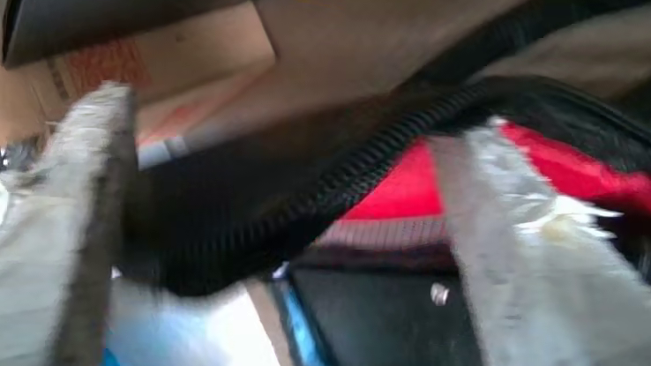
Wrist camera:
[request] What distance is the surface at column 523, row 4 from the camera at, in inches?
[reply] 14.0 inches.
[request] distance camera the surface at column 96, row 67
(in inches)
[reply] 17.8 inches.
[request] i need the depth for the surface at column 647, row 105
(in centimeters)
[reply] 33.1 centimeters.
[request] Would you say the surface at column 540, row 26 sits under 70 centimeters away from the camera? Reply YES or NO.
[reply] YES.
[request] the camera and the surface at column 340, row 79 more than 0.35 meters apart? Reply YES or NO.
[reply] YES.
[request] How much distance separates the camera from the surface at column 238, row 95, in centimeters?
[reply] 60.5 centimeters.
